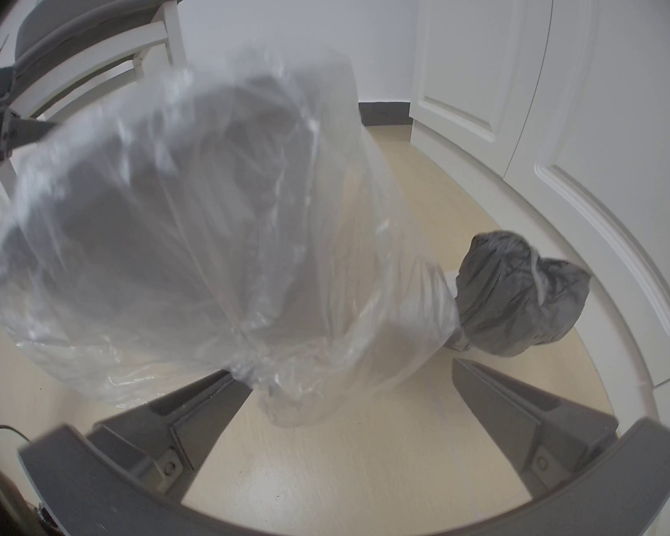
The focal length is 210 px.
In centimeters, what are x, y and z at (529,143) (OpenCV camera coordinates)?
(28.9, -18.5, 20.6)

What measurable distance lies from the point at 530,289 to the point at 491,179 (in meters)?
0.331

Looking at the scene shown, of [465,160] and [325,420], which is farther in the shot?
[465,160]

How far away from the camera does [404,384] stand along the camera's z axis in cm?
20.4

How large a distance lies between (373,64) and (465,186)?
55.0 centimetres

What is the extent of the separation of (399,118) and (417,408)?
0.905m

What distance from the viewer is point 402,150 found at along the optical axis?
21.78 inches

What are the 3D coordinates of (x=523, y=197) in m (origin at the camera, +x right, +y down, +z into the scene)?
(0.304, -0.111, 0.253)

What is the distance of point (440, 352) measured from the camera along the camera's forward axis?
21.9cm

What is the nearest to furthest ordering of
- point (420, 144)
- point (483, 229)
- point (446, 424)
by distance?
point (446, 424)
point (483, 229)
point (420, 144)

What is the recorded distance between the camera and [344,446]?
172mm

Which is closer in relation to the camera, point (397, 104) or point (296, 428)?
point (296, 428)

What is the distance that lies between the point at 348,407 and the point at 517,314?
17.9 centimetres

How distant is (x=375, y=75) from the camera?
0.560 metres

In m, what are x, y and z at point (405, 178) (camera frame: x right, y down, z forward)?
(0.163, -0.208, 0.450)

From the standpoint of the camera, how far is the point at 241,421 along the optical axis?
0.619 ft

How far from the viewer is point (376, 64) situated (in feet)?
1.731

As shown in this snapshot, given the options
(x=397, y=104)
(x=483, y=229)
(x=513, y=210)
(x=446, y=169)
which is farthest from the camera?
(x=397, y=104)

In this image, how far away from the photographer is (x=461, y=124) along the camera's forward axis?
1.104 feet

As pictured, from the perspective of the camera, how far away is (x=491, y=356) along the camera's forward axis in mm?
208

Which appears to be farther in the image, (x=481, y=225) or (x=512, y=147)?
(x=481, y=225)

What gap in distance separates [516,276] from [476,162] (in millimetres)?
365

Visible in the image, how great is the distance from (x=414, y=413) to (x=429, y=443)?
35 millimetres
